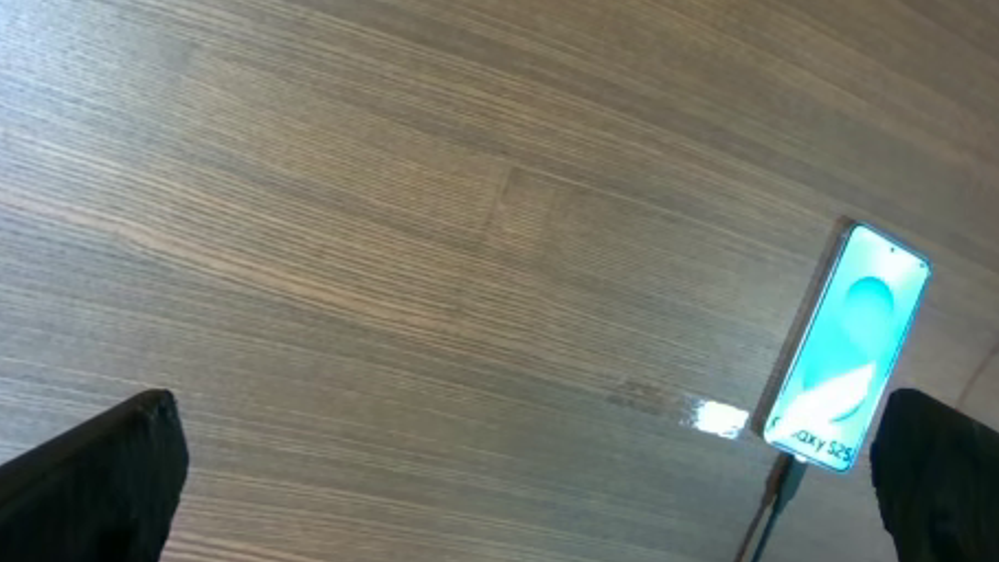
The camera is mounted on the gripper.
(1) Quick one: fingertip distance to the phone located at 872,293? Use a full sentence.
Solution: Measured at the fingertips, my distance to the phone located at 872,293 is 410 mm.
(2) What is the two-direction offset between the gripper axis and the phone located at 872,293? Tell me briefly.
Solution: It's 211 mm to the right and 188 mm down.
